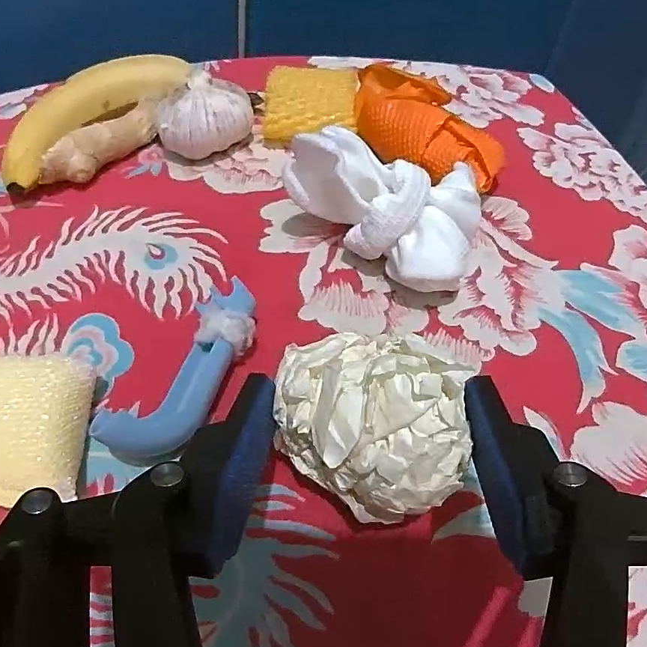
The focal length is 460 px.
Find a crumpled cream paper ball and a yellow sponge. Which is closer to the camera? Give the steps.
Crumpled cream paper ball: at (377, 427), depth: about 11.0 cm
Yellow sponge: at (302, 105), depth: about 24.8 cm
Compare the depths: 11.0 < 24.8
Closer to the camera: crumpled cream paper ball
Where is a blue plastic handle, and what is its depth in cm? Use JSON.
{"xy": [183, 406], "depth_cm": 13.2}
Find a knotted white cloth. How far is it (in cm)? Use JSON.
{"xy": [384, 203], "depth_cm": 17.5}
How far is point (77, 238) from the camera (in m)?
0.19
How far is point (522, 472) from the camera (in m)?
0.08
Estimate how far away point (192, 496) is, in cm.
7.3
